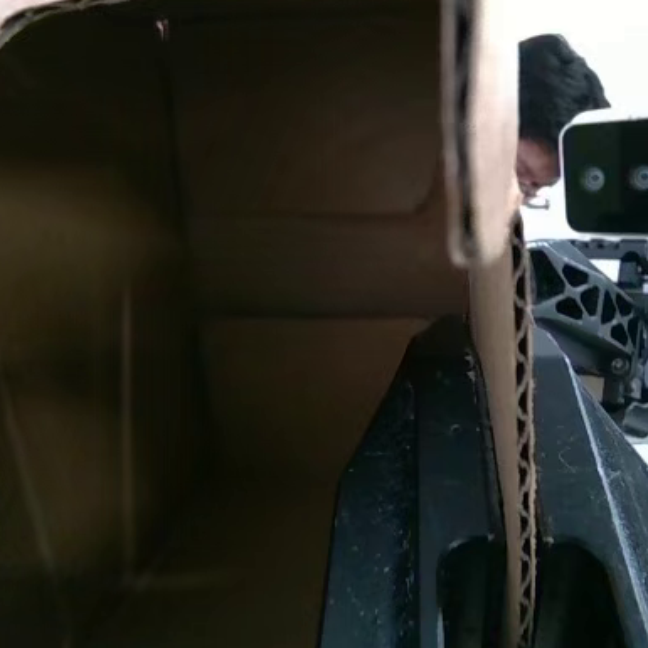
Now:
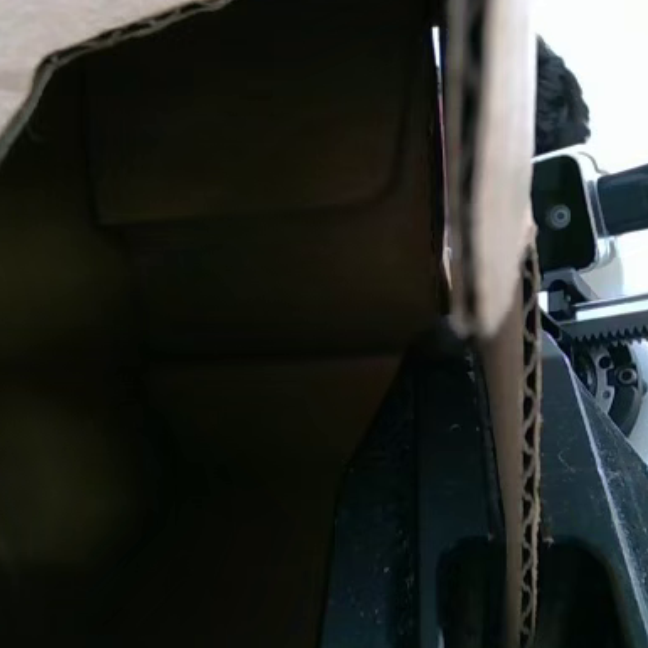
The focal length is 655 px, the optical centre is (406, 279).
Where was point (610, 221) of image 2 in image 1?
moved
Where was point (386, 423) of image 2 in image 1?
on the gripper
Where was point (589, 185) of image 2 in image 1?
moved
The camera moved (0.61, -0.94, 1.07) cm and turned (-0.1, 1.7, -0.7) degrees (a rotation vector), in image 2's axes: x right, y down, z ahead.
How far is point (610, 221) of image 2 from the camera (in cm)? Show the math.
Same point in image 1: it moved, so can't triangulate
Depth by eye ≈ 21.7 cm
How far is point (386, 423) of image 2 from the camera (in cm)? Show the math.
Same point in image 1: it moves with the camera, so can't triangulate
Depth by eye ≈ 7.1 cm
